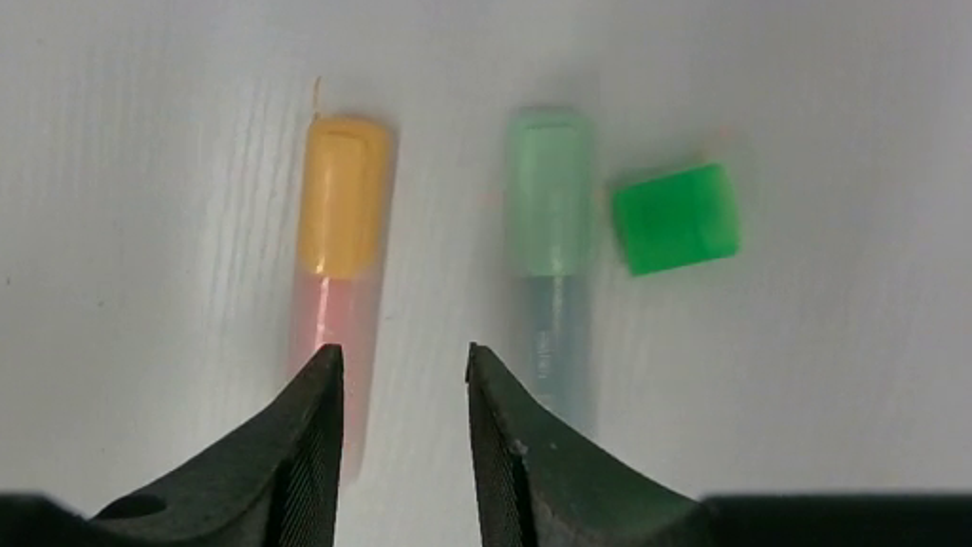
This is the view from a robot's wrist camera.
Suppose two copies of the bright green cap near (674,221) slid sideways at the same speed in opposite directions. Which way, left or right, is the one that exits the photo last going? left
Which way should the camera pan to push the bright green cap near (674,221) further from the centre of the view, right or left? left
